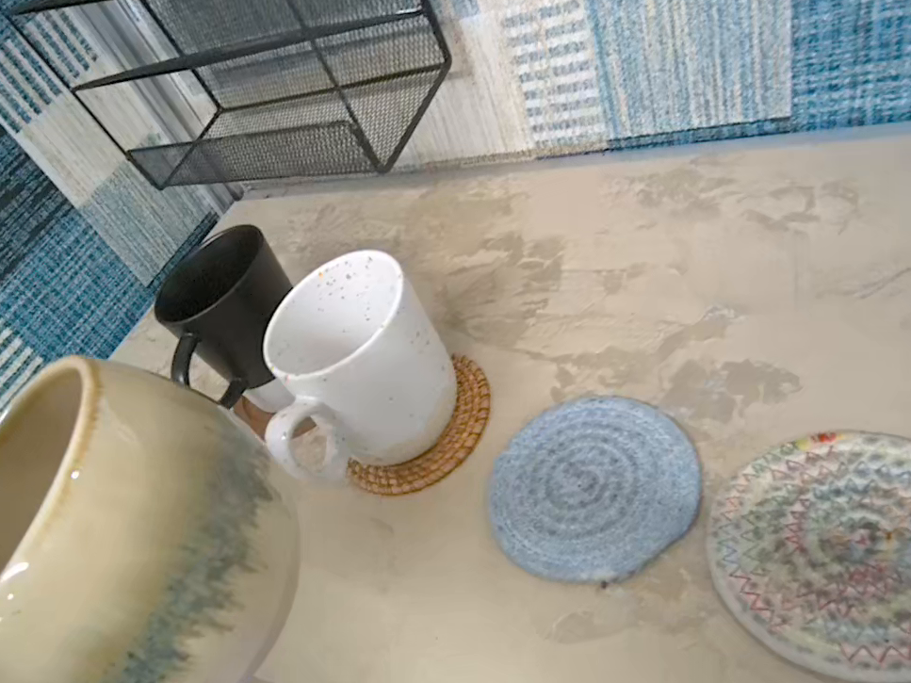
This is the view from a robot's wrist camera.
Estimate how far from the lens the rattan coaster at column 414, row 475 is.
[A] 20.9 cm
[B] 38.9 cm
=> B
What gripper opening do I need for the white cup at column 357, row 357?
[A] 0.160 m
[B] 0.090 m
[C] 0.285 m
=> B
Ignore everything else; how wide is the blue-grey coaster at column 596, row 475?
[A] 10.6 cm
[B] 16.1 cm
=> A
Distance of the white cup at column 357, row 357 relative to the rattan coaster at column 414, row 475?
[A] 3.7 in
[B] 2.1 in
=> A
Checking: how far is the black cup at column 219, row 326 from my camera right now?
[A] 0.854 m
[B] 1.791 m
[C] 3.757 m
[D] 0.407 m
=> D
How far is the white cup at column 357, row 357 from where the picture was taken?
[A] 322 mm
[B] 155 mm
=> A
